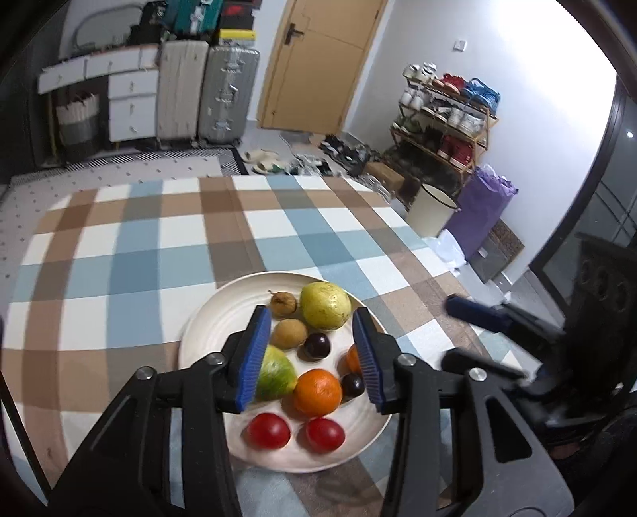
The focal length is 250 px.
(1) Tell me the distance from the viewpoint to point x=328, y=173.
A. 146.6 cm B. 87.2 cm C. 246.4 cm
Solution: A
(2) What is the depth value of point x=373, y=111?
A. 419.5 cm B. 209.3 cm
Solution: B
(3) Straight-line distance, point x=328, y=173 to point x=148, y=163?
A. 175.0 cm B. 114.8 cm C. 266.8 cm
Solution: B
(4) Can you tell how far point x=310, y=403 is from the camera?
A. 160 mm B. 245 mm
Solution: A
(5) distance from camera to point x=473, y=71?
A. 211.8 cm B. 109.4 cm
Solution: B
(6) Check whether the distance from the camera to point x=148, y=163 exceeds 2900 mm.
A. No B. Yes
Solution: A
